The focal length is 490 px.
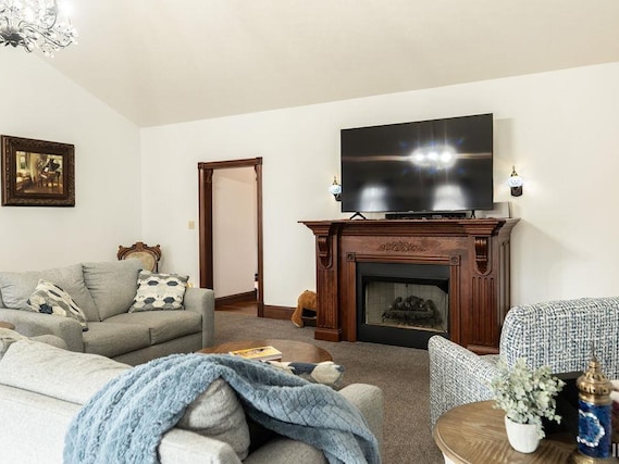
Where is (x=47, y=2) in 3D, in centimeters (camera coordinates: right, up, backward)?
(-167, 146, -318)

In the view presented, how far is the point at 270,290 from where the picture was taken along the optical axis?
19.6ft

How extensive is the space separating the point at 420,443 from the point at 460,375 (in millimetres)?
667

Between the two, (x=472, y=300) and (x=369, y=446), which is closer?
(x=369, y=446)

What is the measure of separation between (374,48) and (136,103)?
3302 mm

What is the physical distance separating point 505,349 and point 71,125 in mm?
5722

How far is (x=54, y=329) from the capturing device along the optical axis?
3150 mm

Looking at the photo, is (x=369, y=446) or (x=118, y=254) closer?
(x=369, y=446)

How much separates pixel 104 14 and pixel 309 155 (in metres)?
2.44

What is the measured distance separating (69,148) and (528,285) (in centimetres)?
524

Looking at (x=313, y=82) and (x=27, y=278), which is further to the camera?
(x=313, y=82)

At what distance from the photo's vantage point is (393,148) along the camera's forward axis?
4.79 metres

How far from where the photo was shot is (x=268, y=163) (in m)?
5.87

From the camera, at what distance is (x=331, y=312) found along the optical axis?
4.83 m

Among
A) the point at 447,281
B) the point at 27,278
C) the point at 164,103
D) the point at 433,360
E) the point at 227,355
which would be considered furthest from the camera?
the point at 164,103

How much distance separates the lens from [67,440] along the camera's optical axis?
118 centimetres

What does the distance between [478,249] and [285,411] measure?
10.7ft

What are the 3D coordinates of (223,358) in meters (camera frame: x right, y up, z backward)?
(-0.21, -0.32, -1.24)

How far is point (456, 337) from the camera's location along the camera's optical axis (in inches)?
168

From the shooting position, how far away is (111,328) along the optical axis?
3579mm

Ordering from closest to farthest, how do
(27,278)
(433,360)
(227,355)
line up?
(227,355) < (433,360) < (27,278)

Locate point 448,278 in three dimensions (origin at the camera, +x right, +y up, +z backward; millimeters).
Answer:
(1245, -418, -4404)

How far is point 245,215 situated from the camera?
760 cm
